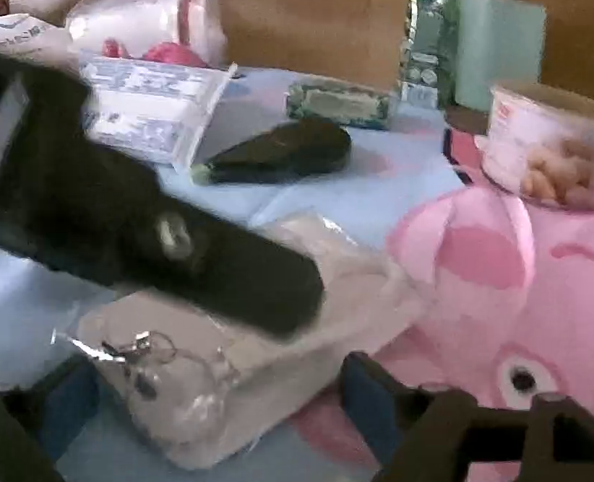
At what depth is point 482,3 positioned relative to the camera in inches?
16.07

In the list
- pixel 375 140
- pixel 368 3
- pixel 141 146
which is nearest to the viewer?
pixel 141 146

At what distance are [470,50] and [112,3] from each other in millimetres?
358

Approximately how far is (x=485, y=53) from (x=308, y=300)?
1.276 feet

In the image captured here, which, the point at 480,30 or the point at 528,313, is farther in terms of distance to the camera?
the point at 480,30

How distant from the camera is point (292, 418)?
0.481ft

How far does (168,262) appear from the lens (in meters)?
0.097

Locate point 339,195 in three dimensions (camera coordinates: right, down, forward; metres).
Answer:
(0.022, -0.023, 0.271)

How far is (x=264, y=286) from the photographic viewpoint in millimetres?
109

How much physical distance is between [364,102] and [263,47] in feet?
0.873

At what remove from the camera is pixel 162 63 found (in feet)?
1.035

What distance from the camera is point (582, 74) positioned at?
17.63 inches

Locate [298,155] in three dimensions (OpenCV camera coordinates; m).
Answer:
(0.001, -0.045, 0.283)

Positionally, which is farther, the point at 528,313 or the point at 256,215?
the point at 256,215

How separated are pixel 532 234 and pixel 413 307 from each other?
0.096 meters

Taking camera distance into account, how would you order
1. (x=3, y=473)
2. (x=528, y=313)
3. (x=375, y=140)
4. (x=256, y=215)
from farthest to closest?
(x=375, y=140) > (x=256, y=215) > (x=528, y=313) > (x=3, y=473)

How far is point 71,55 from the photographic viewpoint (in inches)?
14.26

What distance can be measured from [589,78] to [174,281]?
491mm

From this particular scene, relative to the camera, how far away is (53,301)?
0.184 metres

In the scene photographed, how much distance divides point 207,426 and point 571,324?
14.2cm

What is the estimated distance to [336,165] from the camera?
29.5cm

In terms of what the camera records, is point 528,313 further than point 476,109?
No

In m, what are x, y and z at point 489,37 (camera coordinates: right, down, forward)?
(0.169, -0.170, 0.416)
